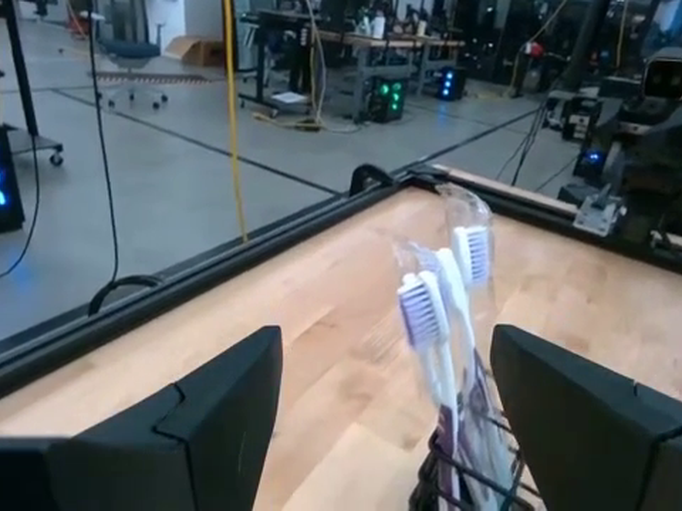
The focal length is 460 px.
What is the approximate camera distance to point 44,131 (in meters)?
3.544

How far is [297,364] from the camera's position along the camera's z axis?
1.294ft

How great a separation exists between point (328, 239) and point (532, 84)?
574.5 centimetres

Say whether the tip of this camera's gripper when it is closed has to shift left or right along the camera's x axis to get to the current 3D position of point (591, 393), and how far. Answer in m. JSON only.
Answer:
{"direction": "right", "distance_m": 0.028}

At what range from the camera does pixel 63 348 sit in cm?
35.8

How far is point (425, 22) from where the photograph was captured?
523.7 cm

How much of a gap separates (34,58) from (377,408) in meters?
5.779

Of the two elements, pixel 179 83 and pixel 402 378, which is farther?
pixel 179 83

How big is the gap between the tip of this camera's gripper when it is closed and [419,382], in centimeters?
30.3

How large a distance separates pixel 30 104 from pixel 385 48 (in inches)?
136.26

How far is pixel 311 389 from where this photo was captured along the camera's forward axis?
1.217 feet

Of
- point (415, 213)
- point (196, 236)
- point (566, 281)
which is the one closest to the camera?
point (566, 281)

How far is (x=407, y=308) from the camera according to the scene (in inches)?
7.05

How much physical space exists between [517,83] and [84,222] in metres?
5.016

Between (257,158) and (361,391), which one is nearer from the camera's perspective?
(361,391)

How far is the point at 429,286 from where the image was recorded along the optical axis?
178 millimetres

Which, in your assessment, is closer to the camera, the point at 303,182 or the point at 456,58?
the point at 303,182

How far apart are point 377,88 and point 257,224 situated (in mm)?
3146

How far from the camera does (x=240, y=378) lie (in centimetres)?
7.6

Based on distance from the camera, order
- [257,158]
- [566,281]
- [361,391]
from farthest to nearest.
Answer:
[257,158], [566,281], [361,391]

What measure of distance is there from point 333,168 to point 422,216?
2.986 metres

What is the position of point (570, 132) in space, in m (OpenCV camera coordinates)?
(0.288, -0.155, 0.576)

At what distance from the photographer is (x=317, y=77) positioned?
5.011m

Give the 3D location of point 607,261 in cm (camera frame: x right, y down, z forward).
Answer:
(38.2, 0.9, 65.6)

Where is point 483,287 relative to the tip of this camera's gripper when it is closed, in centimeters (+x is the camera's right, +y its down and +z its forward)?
(6.1, -0.4, 11.9)

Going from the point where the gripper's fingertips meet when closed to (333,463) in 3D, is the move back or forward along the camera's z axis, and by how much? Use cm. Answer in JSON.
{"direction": "forward", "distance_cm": 20.3}

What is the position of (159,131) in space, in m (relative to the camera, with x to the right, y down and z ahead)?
(-1.558, -1.069, 3.955)
